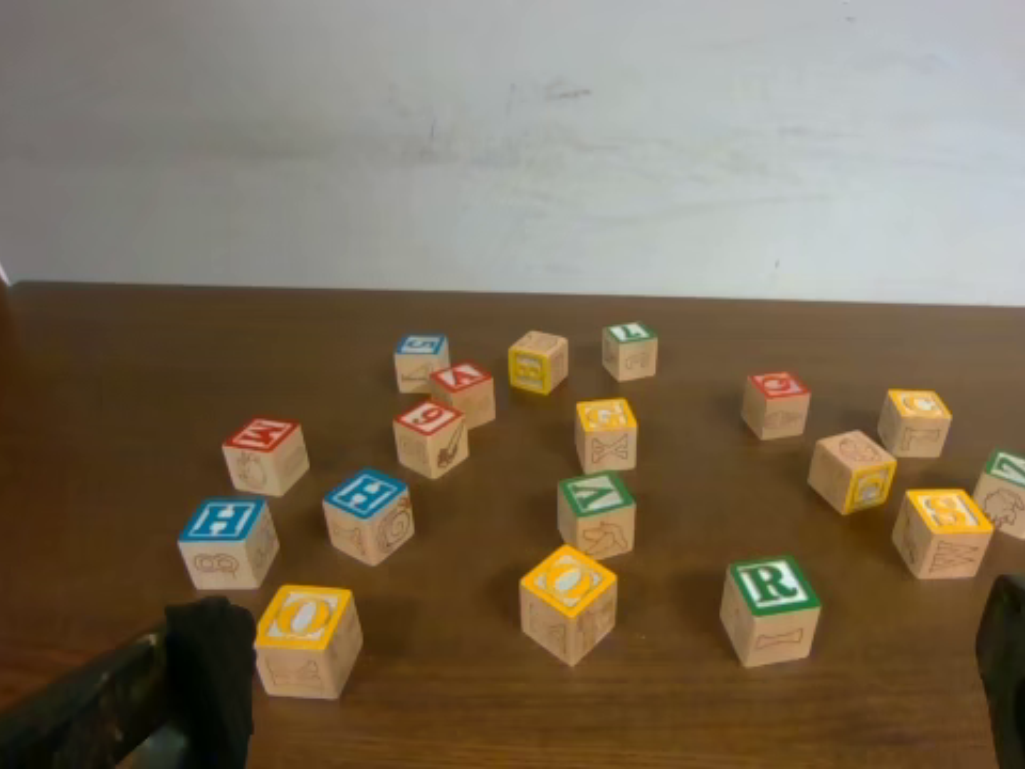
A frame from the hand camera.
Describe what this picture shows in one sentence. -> Wooden alphabet blocks with red, blue, green and yellow faces are scattered across a dark brown surface in front of a pale wall, with dark gripper fingers at the lower edges.
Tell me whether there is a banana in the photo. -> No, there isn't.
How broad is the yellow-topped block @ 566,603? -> about 4.6cm
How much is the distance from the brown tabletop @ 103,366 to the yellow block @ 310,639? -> about 37.2cm
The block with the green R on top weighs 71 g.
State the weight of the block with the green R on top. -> 71 g
